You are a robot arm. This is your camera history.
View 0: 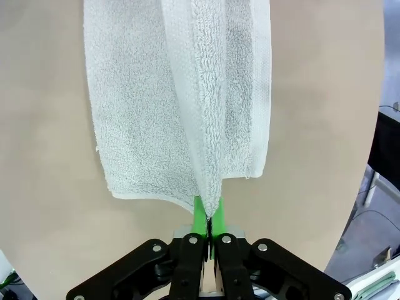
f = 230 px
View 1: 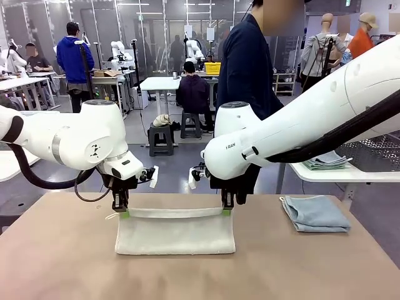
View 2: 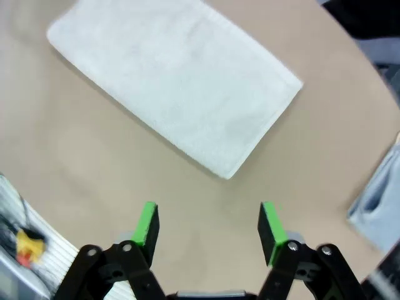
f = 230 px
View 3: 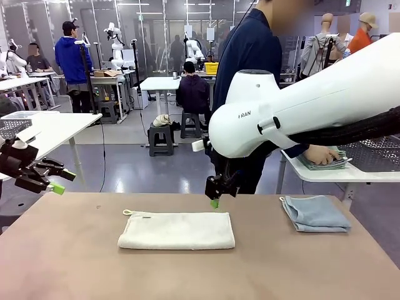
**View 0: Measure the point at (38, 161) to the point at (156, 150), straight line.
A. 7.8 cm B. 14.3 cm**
B. 14.3 cm

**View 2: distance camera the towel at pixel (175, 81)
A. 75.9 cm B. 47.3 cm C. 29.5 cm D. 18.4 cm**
C. 29.5 cm

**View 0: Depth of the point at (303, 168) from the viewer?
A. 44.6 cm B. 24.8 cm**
B. 24.8 cm

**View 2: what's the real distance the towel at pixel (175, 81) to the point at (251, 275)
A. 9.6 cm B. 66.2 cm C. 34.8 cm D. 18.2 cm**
C. 34.8 cm

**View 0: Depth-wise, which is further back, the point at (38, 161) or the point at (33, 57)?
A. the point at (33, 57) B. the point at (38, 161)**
B. the point at (38, 161)

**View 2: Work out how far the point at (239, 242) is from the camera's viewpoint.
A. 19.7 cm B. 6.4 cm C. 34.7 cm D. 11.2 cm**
C. 34.7 cm

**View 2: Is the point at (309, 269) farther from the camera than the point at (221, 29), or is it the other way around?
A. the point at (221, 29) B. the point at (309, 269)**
A. the point at (221, 29)

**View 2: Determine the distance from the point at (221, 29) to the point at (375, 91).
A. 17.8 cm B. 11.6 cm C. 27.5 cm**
C. 27.5 cm

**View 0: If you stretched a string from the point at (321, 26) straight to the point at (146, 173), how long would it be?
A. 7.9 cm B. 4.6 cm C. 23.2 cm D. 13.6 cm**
C. 23.2 cm

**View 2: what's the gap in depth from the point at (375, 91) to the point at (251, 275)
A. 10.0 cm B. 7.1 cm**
B. 7.1 cm

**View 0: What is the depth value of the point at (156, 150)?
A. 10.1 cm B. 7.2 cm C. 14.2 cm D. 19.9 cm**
D. 19.9 cm

